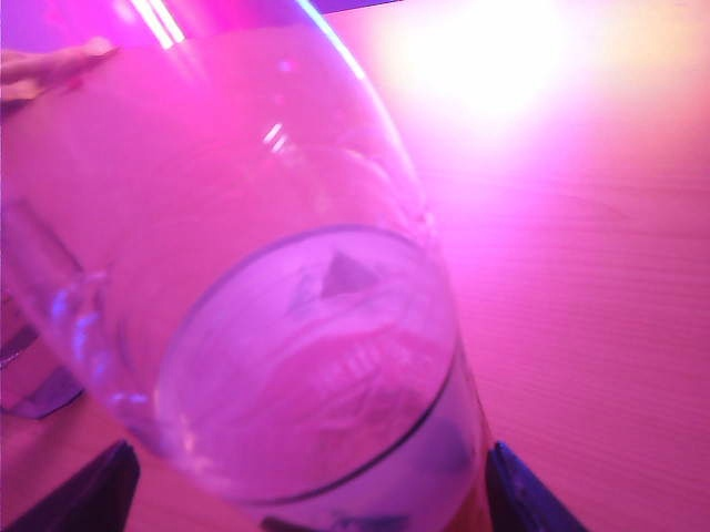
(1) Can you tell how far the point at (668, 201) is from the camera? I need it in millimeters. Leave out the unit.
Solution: 270
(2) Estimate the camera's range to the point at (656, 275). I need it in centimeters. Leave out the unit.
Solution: 23.9
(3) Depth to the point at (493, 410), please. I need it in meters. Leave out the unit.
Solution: 0.217
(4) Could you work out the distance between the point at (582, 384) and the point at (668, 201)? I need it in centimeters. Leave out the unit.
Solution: 12.3
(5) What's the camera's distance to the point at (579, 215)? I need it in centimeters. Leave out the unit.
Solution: 28.2
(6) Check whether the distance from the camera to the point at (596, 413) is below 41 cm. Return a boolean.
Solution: true
